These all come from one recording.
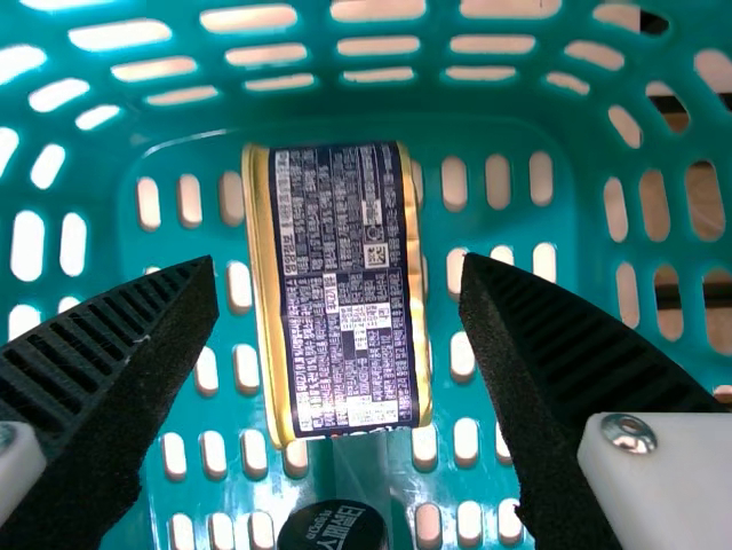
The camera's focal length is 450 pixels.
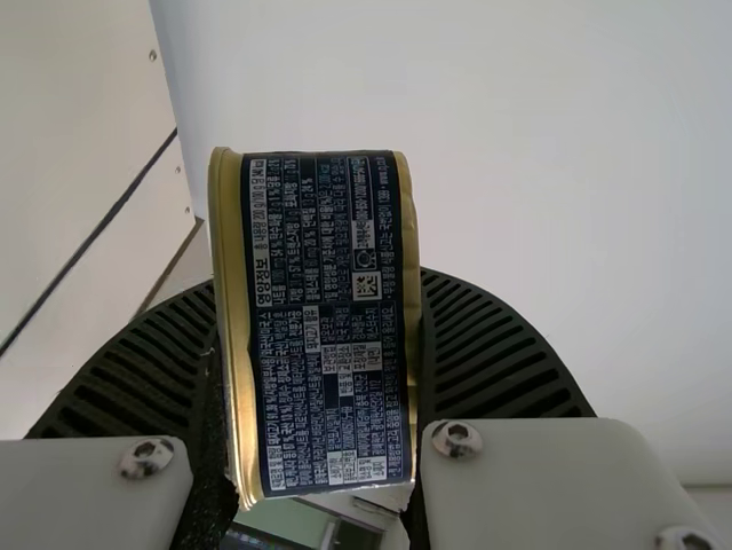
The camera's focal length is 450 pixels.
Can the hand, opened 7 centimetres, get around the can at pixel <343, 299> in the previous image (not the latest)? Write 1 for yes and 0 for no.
1
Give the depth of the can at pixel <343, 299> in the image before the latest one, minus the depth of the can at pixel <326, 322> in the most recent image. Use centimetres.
3.8 centimetres.
